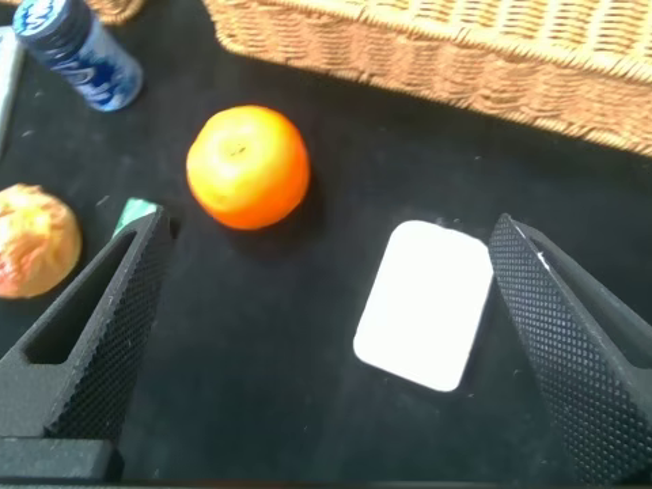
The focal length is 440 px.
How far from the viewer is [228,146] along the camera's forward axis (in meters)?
0.253

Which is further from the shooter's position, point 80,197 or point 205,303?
point 80,197

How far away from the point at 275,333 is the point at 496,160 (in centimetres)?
17.4

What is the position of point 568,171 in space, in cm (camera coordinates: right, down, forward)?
(14.4, -4.3, 27.2)

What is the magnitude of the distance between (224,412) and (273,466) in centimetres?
4.2

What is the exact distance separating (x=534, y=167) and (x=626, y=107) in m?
0.053

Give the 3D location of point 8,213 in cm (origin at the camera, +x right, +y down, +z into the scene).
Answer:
(-20.7, -2.0, 27.3)

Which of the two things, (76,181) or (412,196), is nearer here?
(412,196)

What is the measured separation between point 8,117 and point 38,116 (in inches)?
1.20

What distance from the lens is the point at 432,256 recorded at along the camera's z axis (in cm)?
25.9

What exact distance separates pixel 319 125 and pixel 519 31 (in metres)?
0.144

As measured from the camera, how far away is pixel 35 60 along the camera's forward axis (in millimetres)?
365

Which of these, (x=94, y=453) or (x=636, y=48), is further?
(x=636, y=48)

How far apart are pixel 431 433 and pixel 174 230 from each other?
8.09 inches

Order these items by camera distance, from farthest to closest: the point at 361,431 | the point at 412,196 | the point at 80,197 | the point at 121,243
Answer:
1. the point at 80,197
2. the point at 412,196
3. the point at 361,431
4. the point at 121,243

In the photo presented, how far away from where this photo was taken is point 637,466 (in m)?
0.073

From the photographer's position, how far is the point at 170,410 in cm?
26.5

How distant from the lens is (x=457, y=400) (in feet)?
0.796

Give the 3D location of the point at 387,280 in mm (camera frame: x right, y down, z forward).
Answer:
(36, 21, 261)

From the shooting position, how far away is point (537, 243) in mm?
111

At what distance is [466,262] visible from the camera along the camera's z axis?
0.254 m

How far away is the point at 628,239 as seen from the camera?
0.843 ft

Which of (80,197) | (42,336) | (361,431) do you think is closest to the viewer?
(42,336)
